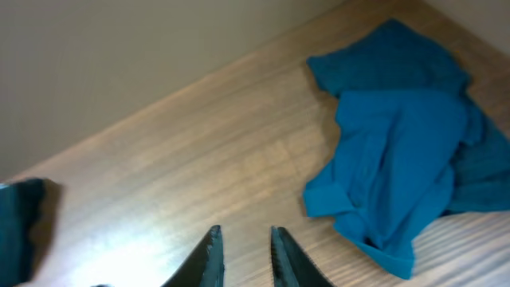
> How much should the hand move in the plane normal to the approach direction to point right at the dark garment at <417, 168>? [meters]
Right: 0.259 m, down: 0.134 m
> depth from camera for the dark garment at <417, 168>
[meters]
~0.406 m
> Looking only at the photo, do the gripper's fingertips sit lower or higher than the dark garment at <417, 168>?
Lower
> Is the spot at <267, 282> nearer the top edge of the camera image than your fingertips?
No
